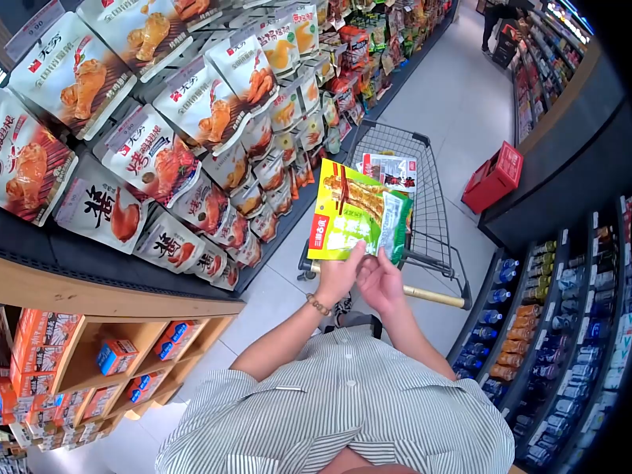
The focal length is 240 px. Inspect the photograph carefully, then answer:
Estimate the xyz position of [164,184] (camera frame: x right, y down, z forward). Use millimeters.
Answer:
(-374, -133, 510)

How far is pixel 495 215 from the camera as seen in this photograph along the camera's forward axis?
1.41 m

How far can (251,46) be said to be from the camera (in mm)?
508

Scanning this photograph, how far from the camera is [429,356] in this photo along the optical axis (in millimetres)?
419

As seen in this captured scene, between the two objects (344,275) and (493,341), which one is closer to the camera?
(344,275)

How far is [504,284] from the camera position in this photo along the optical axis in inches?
52.33

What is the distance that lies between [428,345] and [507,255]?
1.58 meters

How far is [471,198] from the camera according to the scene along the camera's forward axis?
168.0 cm

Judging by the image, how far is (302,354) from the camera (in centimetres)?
47.2

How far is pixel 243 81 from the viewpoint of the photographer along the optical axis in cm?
53.7

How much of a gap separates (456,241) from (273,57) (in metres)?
1.56

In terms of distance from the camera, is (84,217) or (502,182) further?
(502,182)

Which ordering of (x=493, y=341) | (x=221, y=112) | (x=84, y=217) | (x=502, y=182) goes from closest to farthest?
(x=84, y=217), (x=221, y=112), (x=493, y=341), (x=502, y=182)

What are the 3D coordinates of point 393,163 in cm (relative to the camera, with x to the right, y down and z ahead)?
(42.9, -39.4, 123.8)

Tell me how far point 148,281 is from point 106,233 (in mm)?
202

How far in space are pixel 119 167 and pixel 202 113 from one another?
24.0 cm

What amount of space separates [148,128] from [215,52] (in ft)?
0.84

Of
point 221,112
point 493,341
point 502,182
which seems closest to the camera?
point 221,112

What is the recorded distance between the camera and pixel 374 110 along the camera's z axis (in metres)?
1.85

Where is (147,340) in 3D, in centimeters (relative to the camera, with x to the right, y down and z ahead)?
(-58.3, 37.5, 64.7)

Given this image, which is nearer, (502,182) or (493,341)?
(493,341)

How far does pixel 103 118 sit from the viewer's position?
11.01 inches

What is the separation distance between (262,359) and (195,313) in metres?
0.57
